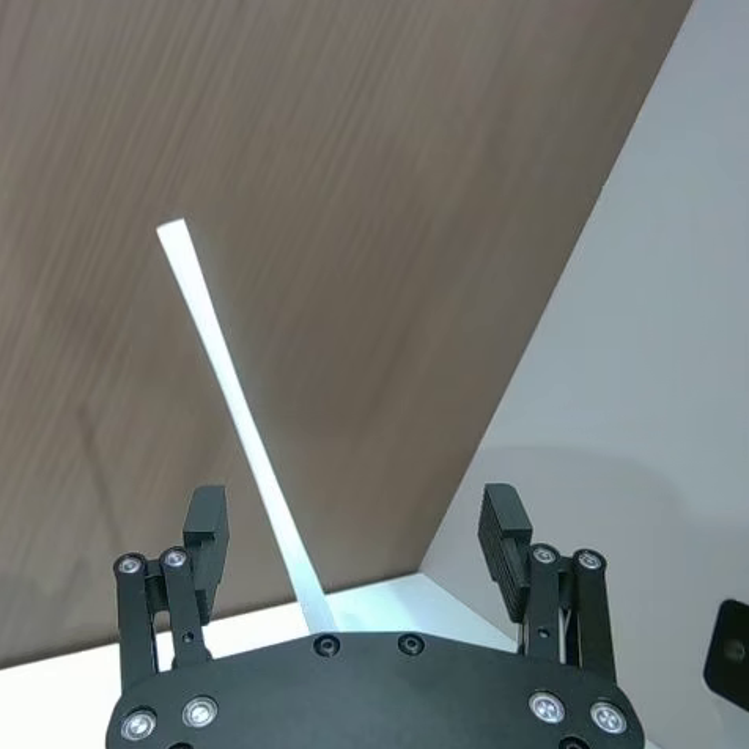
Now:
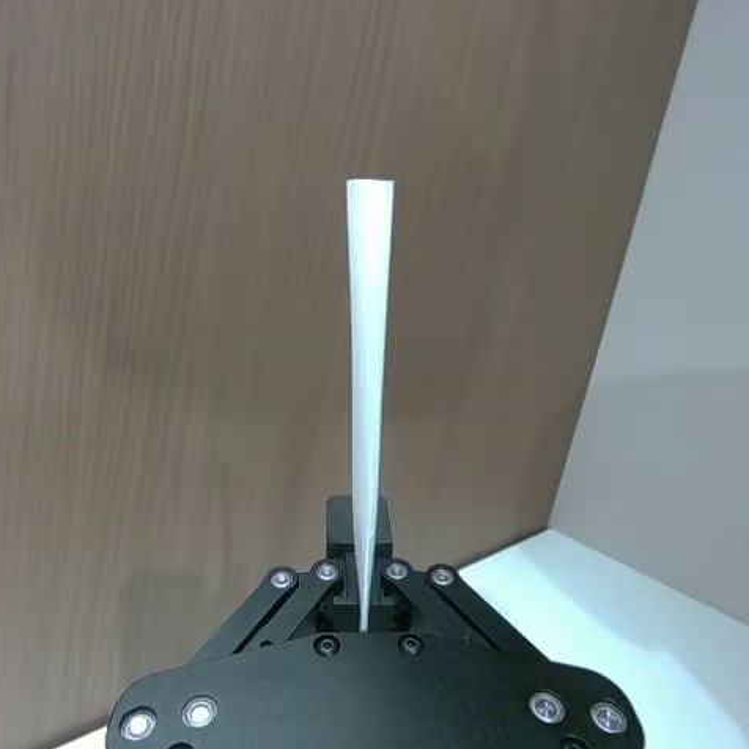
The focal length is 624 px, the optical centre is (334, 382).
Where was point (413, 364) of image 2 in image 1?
[330, 387]
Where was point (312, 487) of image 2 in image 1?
[213, 482]
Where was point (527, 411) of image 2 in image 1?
[422, 456]
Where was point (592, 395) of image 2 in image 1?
[481, 455]
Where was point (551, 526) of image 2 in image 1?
[421, 570]
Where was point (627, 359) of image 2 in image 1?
[517, 428]
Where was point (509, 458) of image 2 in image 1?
[396, 497]
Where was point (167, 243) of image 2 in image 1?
[136, 216]
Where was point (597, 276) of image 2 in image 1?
[505, 347]
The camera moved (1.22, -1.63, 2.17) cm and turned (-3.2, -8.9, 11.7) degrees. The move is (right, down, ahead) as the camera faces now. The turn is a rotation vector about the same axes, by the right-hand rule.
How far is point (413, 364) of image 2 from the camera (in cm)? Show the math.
Match in image 1: (330, 387)
Lens distortion: small
Without the rotation = (330, 387) rotated by (3.2, 8.9, -11.7) degrees = (425, 343)
Shift in y = 343 - 364 = -21 px
Pixels from centre = 343 - 382 = -39 px
Depth = (focal length × move down - pixels from centre × move ahead) / shift = (624 × (-1.63) - (-39) × 2.17) / (-21) = (-1017.12 - (-84.63)) / (-21) = -932.49 / (-21) = 44.4 cm
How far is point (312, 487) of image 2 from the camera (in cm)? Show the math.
Match in image 1: (213, 482)
Lens distortion: small
Without the rotation = (213, 482) rotated by (3.2, 8.9, -11.7) degrees = (330, 458)
Shift in y = 458 - 487 = -29 px
Pixels from centre = 458 - 382 = 76 px
Depth = (focal length × move down - pixels from centre × move ahead) / shift = (624 × (-1.63) - 76 × 2.17) / (-29) = (-1017.12 - 164.92) / (-29) = -1182.04 / (-29) = 40.8 cm
